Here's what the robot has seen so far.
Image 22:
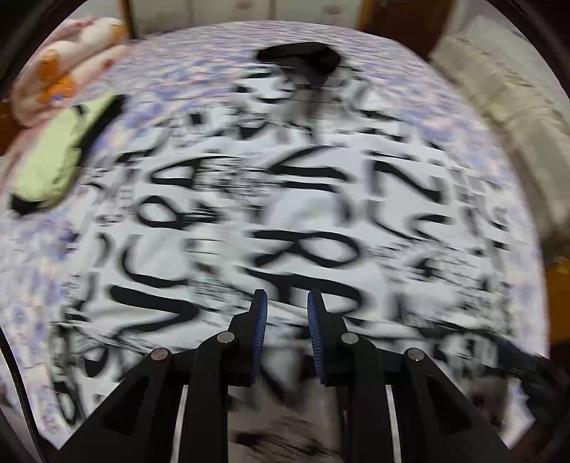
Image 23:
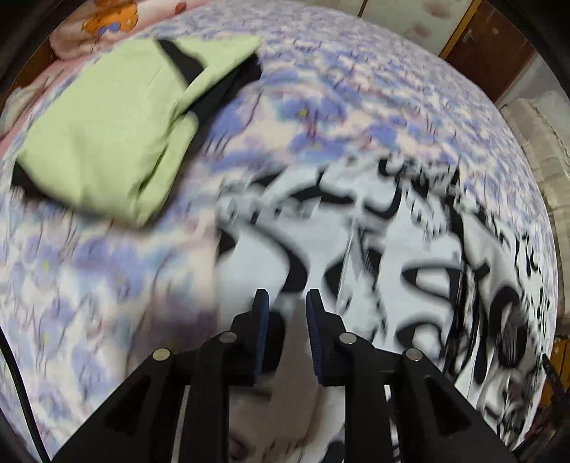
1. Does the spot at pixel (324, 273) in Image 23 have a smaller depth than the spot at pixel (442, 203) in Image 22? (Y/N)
Y
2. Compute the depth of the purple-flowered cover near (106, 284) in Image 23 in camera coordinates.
5.2 inches
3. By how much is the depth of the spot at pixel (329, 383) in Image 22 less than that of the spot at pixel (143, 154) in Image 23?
2.7 inches
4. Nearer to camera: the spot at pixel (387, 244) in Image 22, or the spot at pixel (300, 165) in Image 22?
The spot at pixel (387, 244) in Image 22
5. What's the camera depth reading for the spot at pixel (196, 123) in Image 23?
6.7 inches
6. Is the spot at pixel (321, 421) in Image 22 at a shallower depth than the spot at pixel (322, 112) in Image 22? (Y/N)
Y
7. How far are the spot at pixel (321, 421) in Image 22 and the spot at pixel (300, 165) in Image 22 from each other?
9.9 inches
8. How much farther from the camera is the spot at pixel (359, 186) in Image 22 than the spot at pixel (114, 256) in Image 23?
3.6 inches
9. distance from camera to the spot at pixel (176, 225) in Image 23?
6.2 inches
